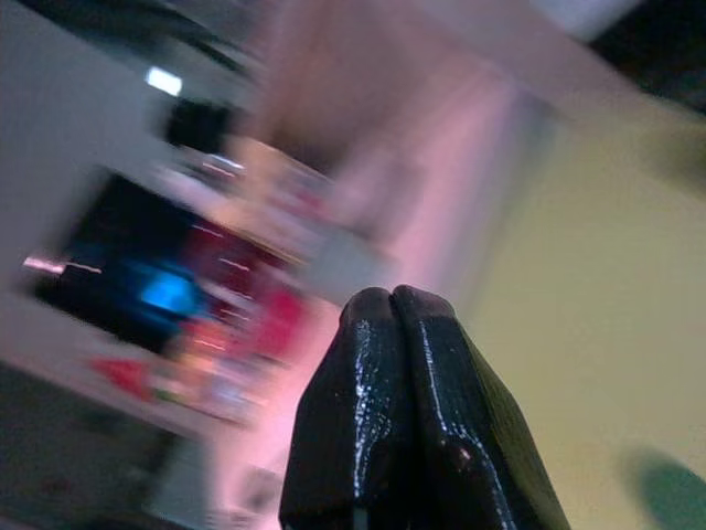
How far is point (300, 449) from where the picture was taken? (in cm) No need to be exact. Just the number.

6

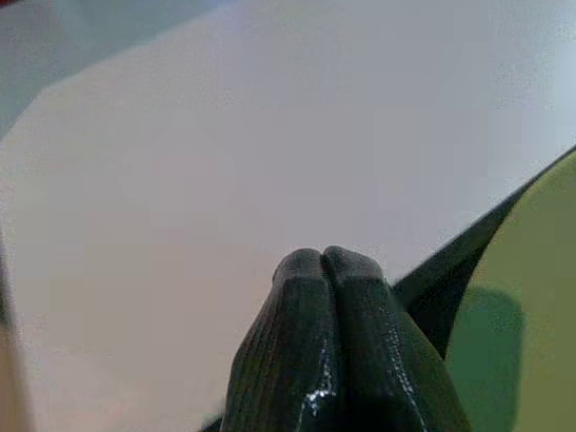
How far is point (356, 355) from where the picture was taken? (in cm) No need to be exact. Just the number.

6

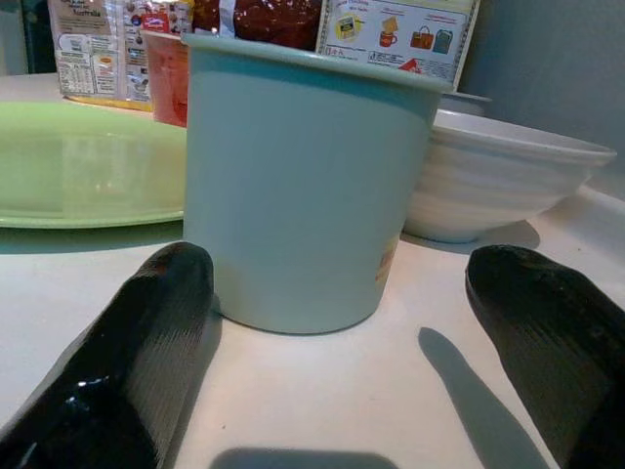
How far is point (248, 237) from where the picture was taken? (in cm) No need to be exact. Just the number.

11

